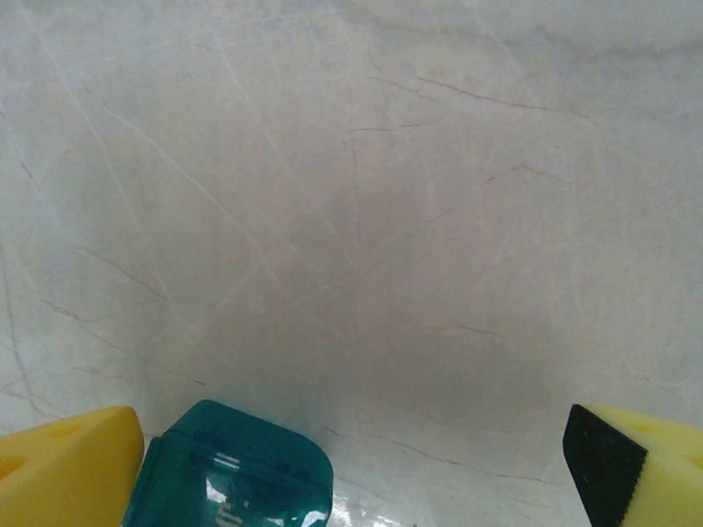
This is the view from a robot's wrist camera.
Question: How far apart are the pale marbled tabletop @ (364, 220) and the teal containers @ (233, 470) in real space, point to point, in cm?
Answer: The distance is about 6.2 cm.

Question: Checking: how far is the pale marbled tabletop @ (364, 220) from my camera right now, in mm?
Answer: I'd say 106 mm.

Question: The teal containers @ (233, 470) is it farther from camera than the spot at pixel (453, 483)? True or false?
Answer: false

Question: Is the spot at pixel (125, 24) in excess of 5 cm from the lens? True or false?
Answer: true

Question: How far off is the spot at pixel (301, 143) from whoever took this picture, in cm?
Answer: Roughly 10.5 cm from the viewpoint.

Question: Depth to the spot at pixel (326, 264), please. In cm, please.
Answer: About 10.7 cm.

